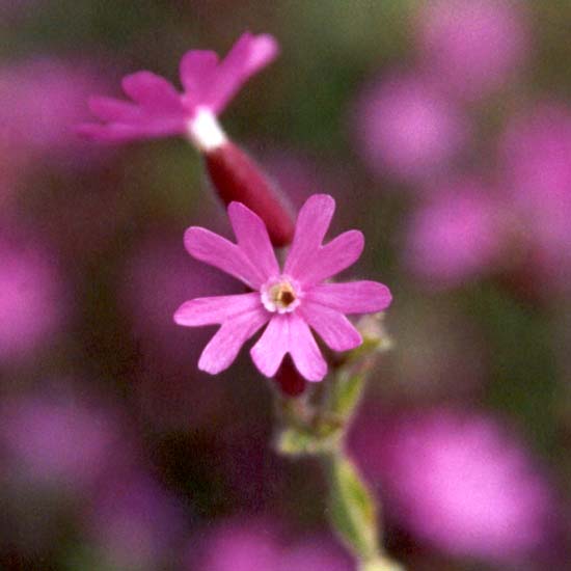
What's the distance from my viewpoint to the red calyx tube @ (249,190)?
About 16.1 centimeters.
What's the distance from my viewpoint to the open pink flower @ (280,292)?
About 14.4 centimeters.
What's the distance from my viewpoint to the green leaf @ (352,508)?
About 16.3 centimeters.
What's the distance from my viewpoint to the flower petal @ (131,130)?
About 15.4 centimeters.
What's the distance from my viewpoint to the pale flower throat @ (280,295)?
About 14.4 centimeters.
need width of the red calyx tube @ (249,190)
About 0.5 centimeters.
